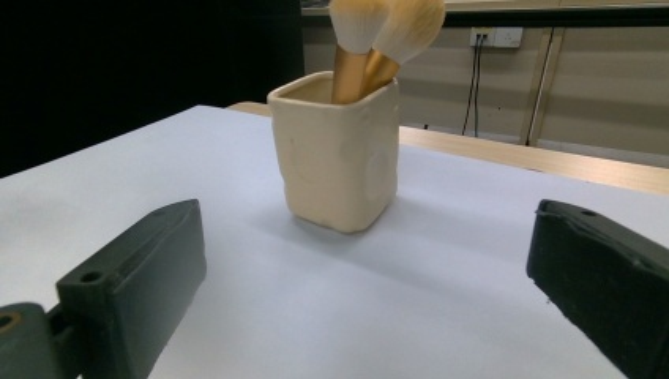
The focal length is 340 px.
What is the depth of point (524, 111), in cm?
130.5
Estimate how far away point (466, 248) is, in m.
0.251
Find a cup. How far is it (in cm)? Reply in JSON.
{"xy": [335, 139], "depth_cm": 22.8}
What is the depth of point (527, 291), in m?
0.214
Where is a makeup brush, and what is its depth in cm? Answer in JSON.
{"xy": [358, 16], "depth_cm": 17.6}
